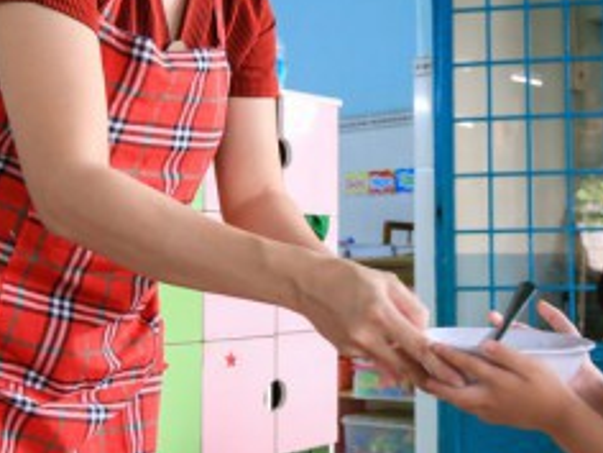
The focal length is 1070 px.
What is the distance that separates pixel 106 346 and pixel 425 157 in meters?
4.15

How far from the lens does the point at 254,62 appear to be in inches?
52.6

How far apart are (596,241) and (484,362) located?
4.26 metres

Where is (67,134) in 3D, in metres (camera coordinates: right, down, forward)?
(-0.21, -0.08, 1.00)

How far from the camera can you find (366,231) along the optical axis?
6915 millimetres

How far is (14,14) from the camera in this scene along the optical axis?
3.38 feet

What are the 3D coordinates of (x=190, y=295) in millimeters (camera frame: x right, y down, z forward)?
(-330, 207, 3317)

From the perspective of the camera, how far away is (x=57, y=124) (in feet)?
3.28

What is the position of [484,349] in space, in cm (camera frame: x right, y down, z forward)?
(16, 11, 95)

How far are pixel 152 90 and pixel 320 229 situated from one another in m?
2.50

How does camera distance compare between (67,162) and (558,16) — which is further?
(558,16)

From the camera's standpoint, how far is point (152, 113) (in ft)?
3.80

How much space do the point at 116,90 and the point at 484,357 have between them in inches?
18.6

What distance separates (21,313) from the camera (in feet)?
3.57

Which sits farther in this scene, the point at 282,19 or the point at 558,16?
the point at 282,19

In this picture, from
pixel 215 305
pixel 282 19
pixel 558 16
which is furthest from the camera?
pixel 282 19

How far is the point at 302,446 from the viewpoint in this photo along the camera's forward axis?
145 inches

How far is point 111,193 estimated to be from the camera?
0.96m

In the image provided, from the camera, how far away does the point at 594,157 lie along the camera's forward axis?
201 inches

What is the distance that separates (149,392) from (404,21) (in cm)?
598

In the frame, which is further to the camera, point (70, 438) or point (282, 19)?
point (282, 19)

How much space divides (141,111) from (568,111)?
427 centimetres

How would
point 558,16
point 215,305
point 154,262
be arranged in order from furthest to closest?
point 558,16 > point 215,305 > point 154,262
